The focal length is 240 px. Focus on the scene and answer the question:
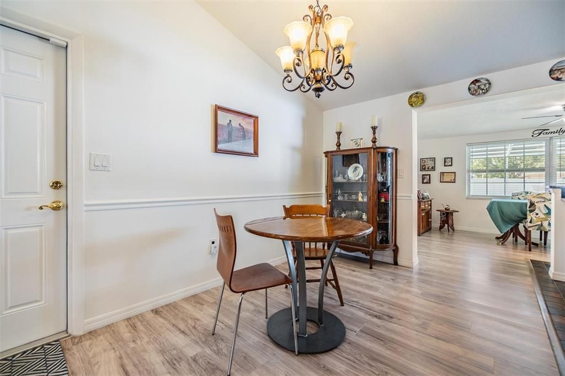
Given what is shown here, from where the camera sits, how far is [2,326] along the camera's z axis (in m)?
1.48

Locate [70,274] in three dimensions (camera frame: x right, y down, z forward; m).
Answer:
(-1.46, 0.60, 1.67)

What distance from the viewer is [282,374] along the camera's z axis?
1.33 m

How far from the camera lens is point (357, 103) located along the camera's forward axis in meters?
3.48

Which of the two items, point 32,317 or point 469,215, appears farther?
point 469,215

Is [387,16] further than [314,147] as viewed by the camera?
No

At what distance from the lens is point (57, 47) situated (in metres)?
1.67

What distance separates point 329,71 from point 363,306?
193 cm

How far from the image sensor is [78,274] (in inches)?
65.7

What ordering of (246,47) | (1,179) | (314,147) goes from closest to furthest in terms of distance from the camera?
(1,179) → (246,47) → (314,147)

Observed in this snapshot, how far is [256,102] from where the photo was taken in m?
2.88

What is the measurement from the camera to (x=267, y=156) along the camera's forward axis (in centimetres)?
301

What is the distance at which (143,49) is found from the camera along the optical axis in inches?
77.5

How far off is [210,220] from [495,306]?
8.76ft

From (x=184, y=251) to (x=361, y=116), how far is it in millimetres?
2893

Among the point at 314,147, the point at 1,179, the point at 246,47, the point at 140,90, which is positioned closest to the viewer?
the point at 1,179

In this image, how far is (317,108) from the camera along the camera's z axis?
3.76 m

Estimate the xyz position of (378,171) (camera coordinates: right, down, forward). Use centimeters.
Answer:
(126, -22, 316)

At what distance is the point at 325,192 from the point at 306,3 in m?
2.53

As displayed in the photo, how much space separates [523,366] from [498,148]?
18.1 feet

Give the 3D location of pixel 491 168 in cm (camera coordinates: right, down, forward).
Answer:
(465, -44, 537)

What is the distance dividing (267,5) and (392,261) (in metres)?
3.27
